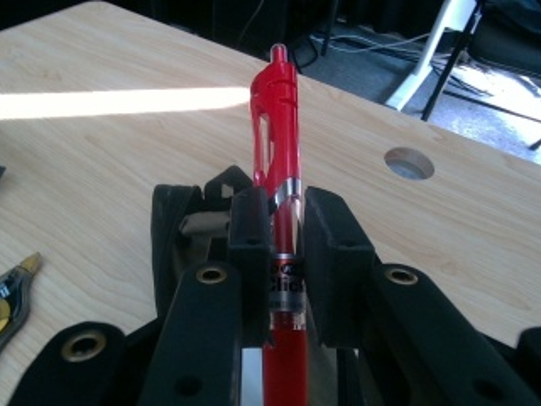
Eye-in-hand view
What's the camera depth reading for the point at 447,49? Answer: 1.83 meters
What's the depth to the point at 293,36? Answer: 1.72 meters
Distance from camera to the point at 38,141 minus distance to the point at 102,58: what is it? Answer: -0.12 meters
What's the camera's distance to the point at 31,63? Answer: 0.44 meters
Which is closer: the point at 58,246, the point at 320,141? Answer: The point at 58,246
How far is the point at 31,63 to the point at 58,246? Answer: 0.30 meters
